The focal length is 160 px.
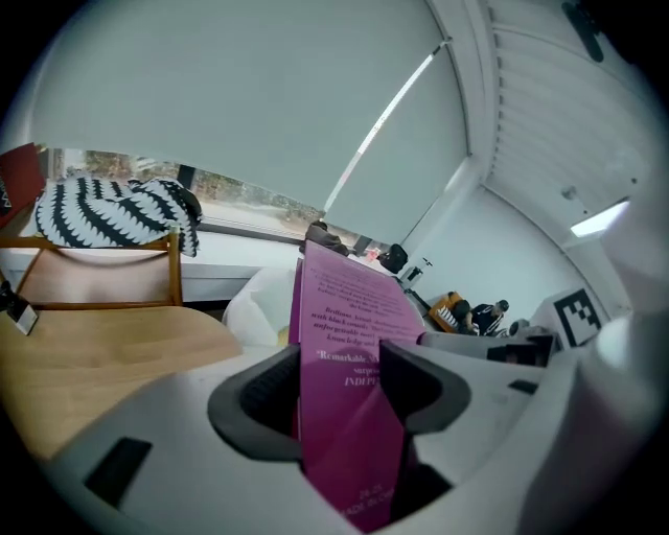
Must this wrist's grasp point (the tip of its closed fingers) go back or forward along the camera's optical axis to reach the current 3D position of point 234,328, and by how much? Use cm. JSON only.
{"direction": "forward", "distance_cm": 43.1}

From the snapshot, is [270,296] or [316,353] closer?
[316,353]

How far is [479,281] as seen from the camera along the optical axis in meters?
2.366

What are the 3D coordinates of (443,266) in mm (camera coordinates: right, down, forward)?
(2090, 5, 2769)

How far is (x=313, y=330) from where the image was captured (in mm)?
96

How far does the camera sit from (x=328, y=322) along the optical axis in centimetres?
10.3

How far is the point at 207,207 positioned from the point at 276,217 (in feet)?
1.612

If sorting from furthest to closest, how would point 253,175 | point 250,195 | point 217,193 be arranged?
point 250,195 → point 217,193 → point 253,175

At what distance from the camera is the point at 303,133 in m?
0.645

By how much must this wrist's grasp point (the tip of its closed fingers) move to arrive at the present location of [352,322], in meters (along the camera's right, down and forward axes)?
(0.003, -0.013, 0.001)

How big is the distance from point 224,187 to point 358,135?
2.838ft

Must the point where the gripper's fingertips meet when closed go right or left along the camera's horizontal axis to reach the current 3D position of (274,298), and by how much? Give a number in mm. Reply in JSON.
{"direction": "left", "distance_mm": 328}

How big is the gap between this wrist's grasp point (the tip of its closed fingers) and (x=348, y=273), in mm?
56

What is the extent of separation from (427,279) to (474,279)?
919 millimetres

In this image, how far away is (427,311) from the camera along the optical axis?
108.67 inches

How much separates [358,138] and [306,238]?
78.3cm

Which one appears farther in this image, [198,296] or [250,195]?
[250,195]

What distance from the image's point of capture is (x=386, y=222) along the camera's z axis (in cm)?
165.9

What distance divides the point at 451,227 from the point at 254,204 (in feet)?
10.849

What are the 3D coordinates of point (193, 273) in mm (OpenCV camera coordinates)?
(-674, 31, 592)

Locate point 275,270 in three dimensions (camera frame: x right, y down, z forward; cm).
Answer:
(-33.2, 1.8, 81.5)

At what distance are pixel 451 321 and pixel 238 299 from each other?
2881 millimetres

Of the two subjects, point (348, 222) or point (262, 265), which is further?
point (348, 222)

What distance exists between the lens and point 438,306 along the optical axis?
7.978 feet

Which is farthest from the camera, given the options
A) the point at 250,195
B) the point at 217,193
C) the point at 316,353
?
the point at 250,195

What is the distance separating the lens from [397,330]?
12.5 cm

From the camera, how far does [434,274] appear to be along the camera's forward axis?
9.432 feet
